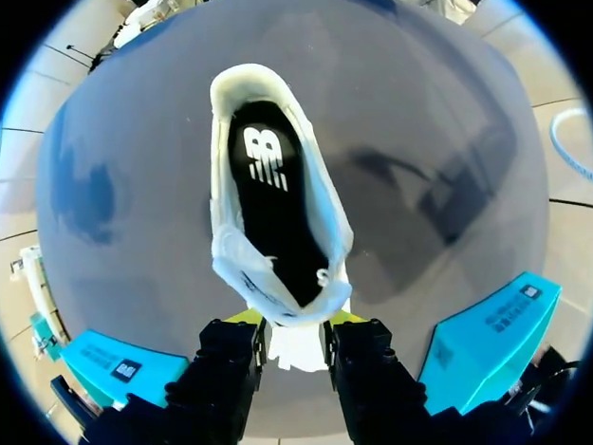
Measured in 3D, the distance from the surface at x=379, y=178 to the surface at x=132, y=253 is 13.6 inches.
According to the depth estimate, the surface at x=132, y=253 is 8.6 inches from the camera.
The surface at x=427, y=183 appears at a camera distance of 8.3 inches.
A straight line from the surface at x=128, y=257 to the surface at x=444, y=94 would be 21.1 inches long.
